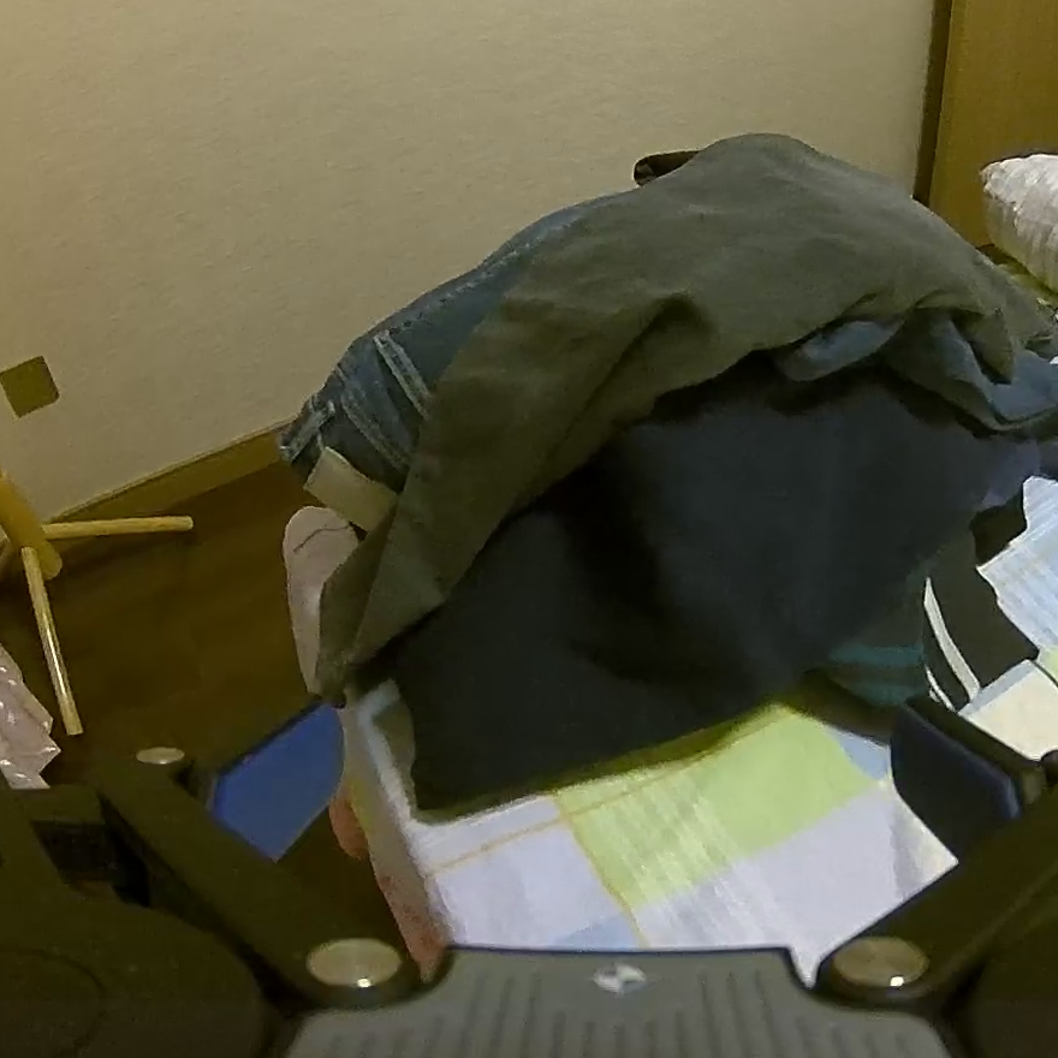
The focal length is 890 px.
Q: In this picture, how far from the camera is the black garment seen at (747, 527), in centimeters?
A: 46.6 cm.
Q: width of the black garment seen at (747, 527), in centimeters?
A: 16.0 cm.
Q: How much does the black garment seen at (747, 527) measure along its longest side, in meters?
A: 0.369 m.
